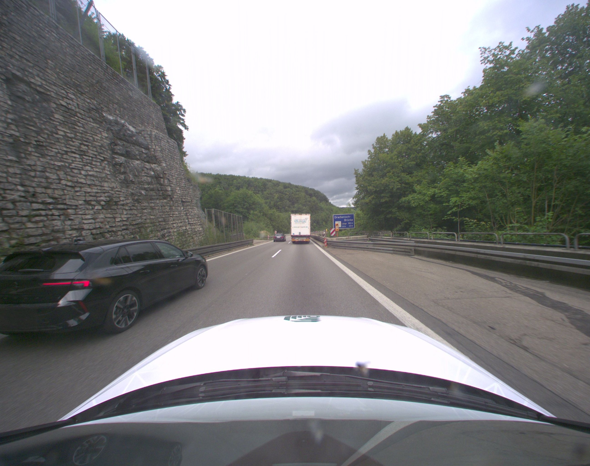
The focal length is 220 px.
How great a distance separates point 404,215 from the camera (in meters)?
22.0

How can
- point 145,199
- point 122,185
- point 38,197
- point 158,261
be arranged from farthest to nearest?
point 145,199 → point 122,185 → point 38,197 → point 158,261

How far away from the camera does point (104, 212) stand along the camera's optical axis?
8949 mm

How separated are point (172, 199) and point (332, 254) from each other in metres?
11.2

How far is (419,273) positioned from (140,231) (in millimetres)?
12193

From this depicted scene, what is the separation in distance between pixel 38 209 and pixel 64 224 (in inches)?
29.6

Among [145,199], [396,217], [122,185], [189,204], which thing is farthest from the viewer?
[396,217]

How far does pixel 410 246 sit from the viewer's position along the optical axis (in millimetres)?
12184

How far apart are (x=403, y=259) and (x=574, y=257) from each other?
6.06 m

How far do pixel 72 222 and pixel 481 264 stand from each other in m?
14.4

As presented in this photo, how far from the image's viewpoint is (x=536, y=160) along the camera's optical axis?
407 inches

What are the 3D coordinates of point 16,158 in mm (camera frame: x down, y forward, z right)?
(-2086, 6403, -8205)

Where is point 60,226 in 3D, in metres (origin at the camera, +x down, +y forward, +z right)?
(-0.15, 7.07, -7.65)

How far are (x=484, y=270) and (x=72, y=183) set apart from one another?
14617 millimetres

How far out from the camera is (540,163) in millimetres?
10115

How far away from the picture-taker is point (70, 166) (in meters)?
8.02

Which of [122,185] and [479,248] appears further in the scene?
[122,185]

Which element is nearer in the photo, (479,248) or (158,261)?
(158,261)

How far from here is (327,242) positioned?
22.3m

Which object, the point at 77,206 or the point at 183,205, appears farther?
the point at 183,205

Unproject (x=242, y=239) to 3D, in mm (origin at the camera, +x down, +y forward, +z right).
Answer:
(961, 28346, -7201)

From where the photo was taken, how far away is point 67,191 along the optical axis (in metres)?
7.70

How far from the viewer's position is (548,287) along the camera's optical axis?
519 centimetres
